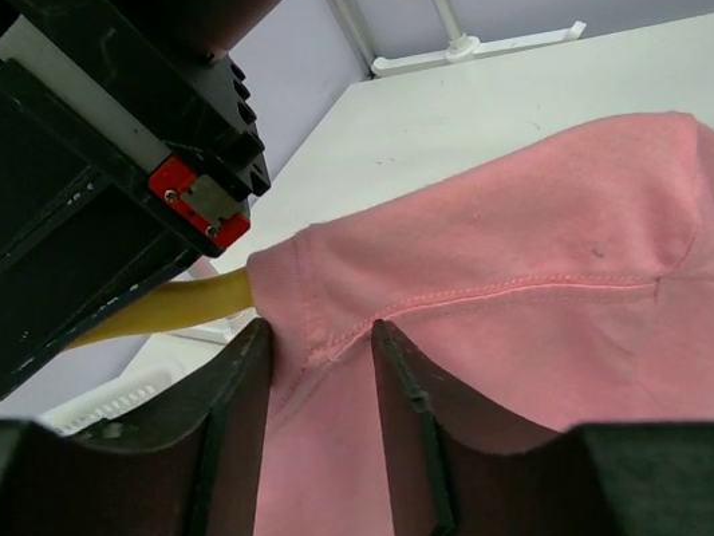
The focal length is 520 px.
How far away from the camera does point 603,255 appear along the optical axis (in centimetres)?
15.3

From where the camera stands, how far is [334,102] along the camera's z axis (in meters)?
0.93

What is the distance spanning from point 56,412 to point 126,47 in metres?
0.52

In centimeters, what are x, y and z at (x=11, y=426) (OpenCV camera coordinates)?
(-2.4, 1.1, 3.5)

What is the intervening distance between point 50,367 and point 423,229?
62.3 cm

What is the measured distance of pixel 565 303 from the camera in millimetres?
158

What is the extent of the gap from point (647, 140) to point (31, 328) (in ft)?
0.56

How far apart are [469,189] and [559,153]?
1.07 inches

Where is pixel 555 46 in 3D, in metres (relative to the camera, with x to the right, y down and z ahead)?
(0.263, -0.295, 0.700)

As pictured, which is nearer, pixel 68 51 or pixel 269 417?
pixel 68 51

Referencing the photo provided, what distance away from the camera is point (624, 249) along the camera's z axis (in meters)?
0.15

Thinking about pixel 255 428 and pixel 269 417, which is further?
pixel 269 417

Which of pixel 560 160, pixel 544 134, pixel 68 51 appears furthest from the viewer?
pixel 544 134

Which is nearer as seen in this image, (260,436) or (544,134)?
(260,436)

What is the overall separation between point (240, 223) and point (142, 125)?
24 millimetres

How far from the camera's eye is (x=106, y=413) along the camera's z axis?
18.96 inches

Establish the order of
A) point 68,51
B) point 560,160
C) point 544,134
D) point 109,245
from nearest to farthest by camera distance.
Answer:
point 68,51 < point 109,245 < point 560,160 < point 544,134

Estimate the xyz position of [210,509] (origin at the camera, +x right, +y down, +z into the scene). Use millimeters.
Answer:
(-22, 36, 77)

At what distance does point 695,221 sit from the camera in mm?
149

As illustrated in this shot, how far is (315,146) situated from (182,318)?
2.422 ft

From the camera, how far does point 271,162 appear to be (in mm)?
838

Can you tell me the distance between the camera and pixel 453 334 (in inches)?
6.19

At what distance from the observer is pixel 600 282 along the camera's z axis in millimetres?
156
